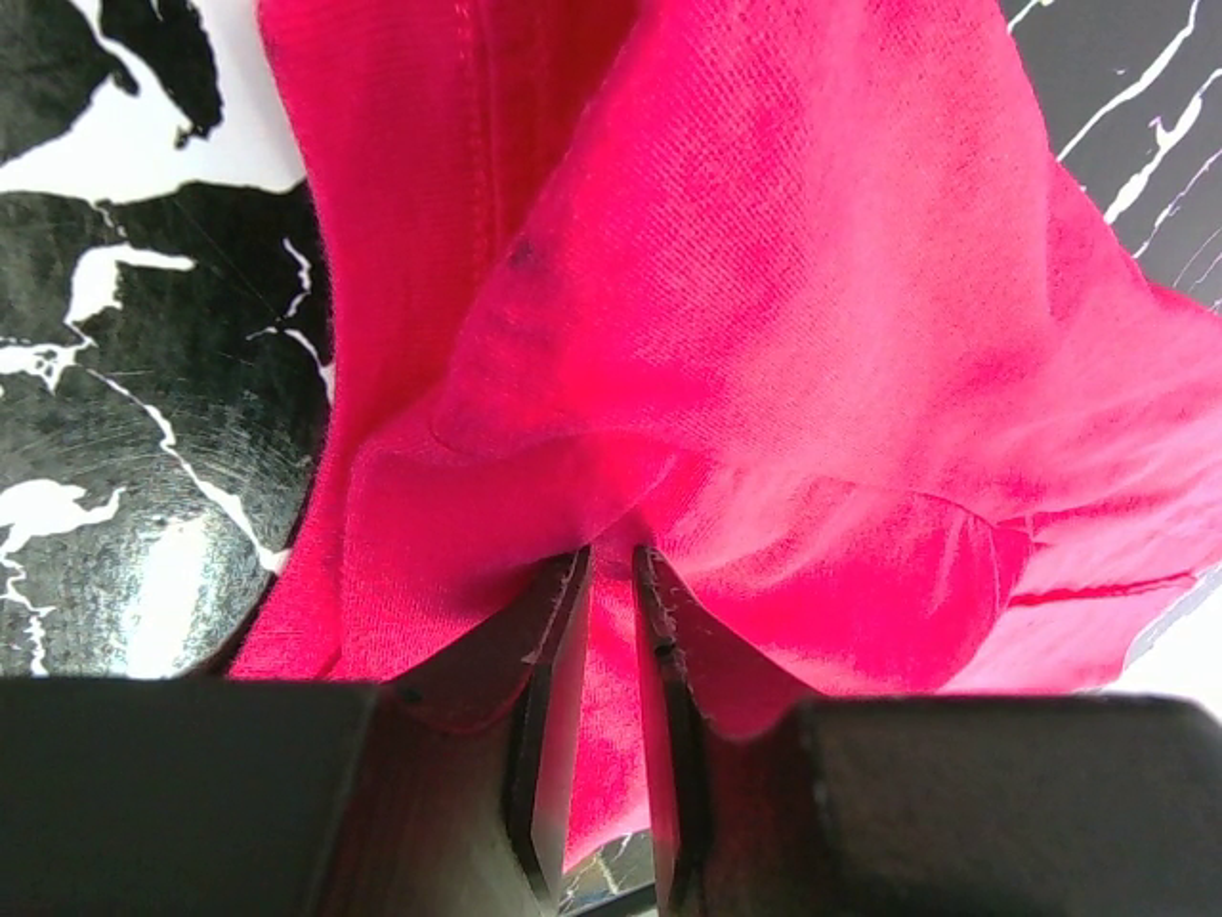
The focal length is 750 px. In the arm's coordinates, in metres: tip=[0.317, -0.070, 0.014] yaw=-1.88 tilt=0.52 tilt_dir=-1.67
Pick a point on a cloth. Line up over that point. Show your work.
Cloth: pixel (739, 285)
Going straight down, the gripper lands at: (604, 562)
Gap right in the image ≈ 0.019 m
Gap up in the image ≈ 0.060 m
Image right, in the arm's axes = (cos(yaw), sin(yaw)) = (cos(-1.88), sin(-1.88)) = (-0.304, -0.953)
Image up, in the arm's axes = (-sin(yaw), cos(yaw)) = (0.953, -0.304)
Move = gap right × image right + gap up × image up = 0.019 × (-0.304, -0.953) + 0.060 × (0.953, -0.304) = (0.051, -0.036) m
New position = tip + move = (0.317, -0.070) + (0.051, -0.036) = (0.368, -0.106) m
Length of the move = √(0.051² + (-0.036)²) = 0.062 m
Already lined up (within 0.02 m)? 0.062 ≥ 0.02, so no
